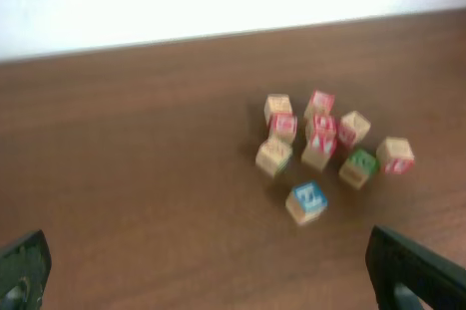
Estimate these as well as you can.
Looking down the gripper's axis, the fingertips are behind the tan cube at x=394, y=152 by eleven inches.
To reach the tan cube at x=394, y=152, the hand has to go right.
